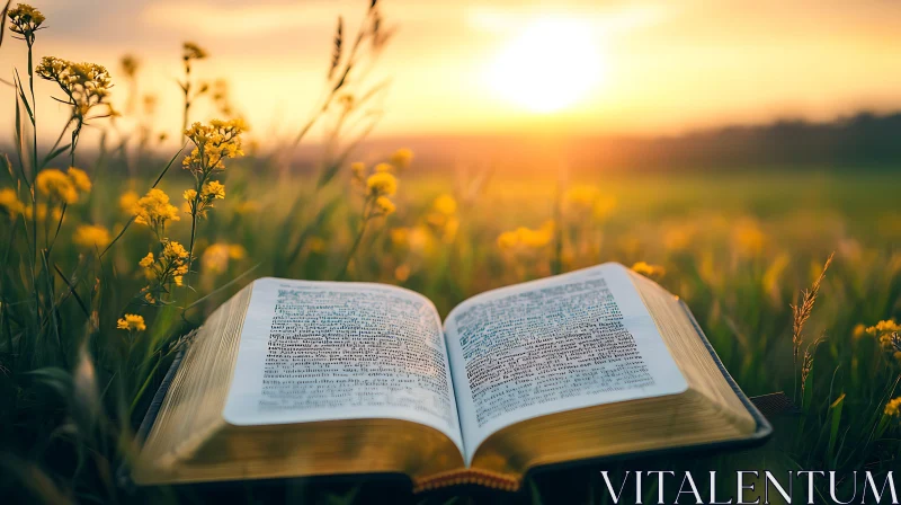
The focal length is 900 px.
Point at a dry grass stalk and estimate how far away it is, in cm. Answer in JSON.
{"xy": [805, 310], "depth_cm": 47.5}
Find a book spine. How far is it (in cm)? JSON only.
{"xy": [467, 480], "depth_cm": 40.5}
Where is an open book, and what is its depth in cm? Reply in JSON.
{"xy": [439, 384], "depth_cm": 45.4}
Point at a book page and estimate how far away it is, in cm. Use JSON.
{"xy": [553, 350], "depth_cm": 46.8}
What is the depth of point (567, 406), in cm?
41.7
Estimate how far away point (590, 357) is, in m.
0.45
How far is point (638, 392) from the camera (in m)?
0.42
